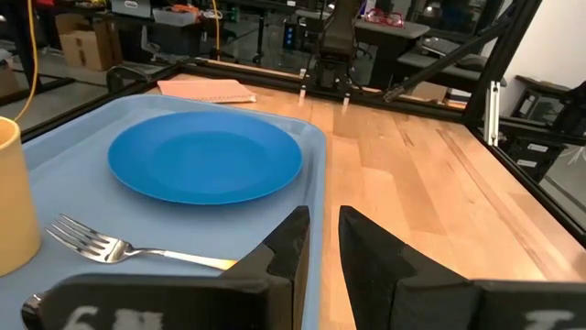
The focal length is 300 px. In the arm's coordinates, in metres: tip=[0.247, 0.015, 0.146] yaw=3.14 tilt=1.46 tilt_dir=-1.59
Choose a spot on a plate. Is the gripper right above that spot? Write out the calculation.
Plate: at (206, 165)
Spot straight below the gripper: below the image
Offset right in the image ≈ -0.113 m
Offset up in the image ≈ 0.273 m
Image right, in the arm's axes = (cos(yaw), sin(yaw)) = (cos(3.14), sin(3.14)) = (-1.000, 0.002)
Image up, in the arm's axes = (-sin(yaw), cos(yaw)) = (-0.002, -1.000)
Move = offset right * image right + offset up * image up = -0.113 * (-1.000, 0.002) + 0.273 * (-0.002, -1.000) = (0.112, -0.273) m
Goal = tip + move = (0.247, 0.015) + (0.112, -0.273) = (0.359, -0.258) m
Distance to move = sqrt(0.112^2 + (-0.273)^2) = 0.295 m
Lined up (within 0.02 m)? 0.295 >= 0.02, so no
